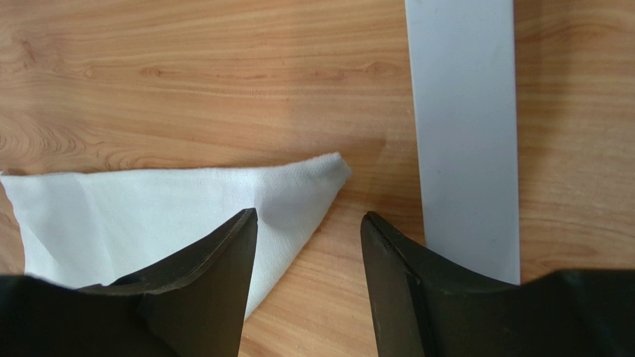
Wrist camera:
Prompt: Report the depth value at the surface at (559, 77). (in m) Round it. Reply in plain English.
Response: In this image, the depth of the surface at (559, 77) is roughly 0.11 m.

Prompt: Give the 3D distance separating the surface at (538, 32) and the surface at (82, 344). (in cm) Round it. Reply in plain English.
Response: The distance separating the surface at (538, 32) and the surface at (82, 344) is roughly 14 cm.

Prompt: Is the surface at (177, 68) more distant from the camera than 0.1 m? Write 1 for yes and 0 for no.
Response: 1

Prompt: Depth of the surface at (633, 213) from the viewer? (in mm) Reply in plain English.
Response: The distance from the camera to the surface at (633, 213) is 105 mm.

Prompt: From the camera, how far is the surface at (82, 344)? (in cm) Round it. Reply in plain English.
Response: From the lens, the surface at (82, 344) is about 4 cm away.

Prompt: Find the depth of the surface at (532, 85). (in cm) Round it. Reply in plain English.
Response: The surface at (532, 85) sits 11 cm from the camera.

